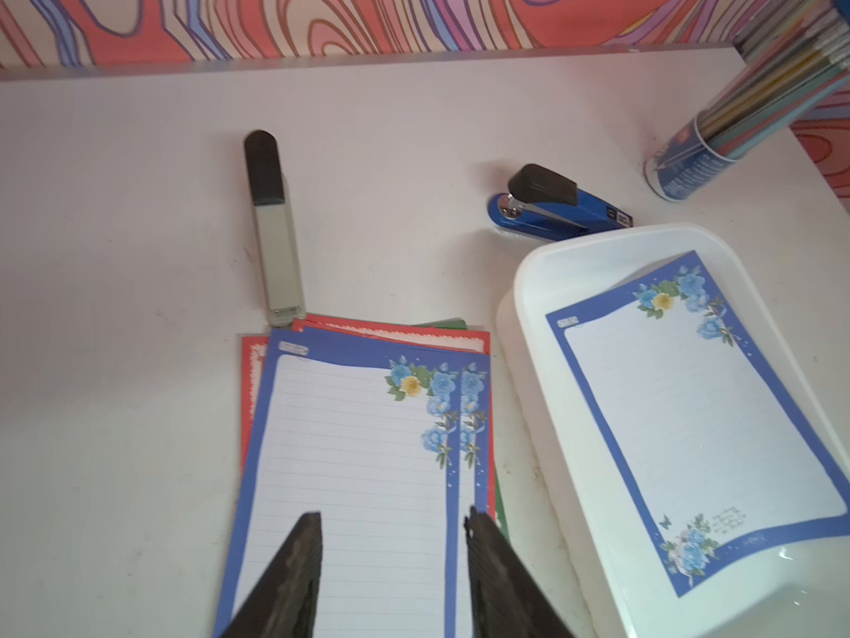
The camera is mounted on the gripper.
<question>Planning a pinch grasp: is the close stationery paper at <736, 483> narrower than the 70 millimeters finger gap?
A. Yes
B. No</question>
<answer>B.</answer>
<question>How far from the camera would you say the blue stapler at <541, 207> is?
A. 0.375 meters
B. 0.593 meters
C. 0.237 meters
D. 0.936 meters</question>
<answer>A.</answer>
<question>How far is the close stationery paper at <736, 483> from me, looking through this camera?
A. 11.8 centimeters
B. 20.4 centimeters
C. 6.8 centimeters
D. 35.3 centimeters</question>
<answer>D.</answer>
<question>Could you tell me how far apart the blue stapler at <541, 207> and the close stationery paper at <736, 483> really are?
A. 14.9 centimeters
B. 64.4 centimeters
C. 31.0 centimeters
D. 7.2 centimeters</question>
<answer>C.</answer>
